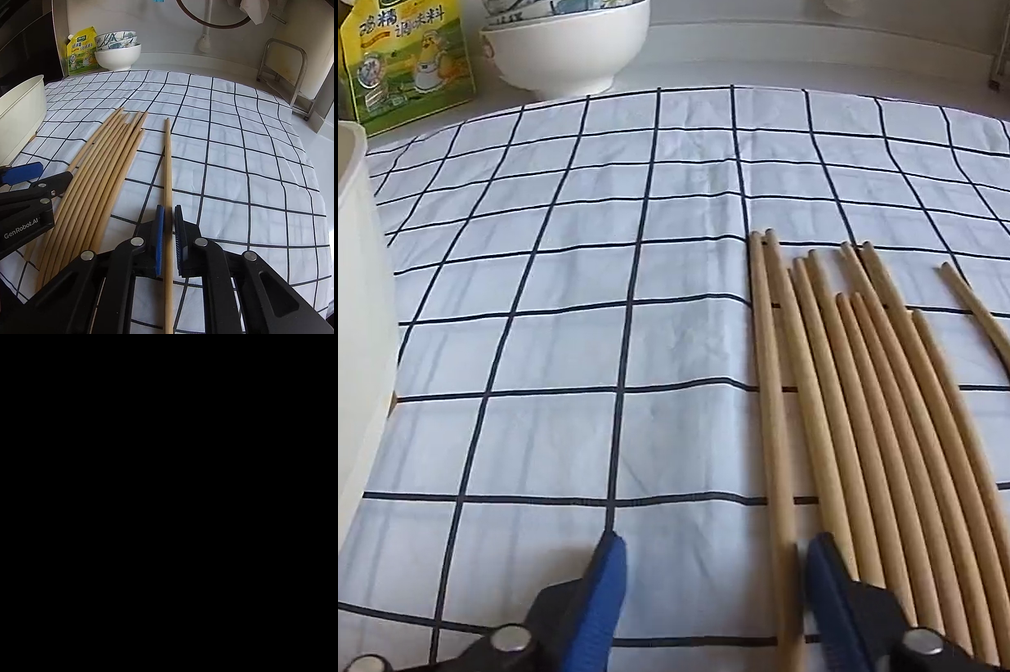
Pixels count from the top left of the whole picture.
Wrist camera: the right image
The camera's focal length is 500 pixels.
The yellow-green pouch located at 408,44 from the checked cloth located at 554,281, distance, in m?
0.373 m
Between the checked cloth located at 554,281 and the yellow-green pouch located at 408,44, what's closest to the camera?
The checked cloth
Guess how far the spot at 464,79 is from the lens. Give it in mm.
399 mm
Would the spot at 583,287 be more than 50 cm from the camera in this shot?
Nope
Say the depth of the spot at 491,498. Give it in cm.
13.4 cm
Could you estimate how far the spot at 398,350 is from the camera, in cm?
16.9 cm
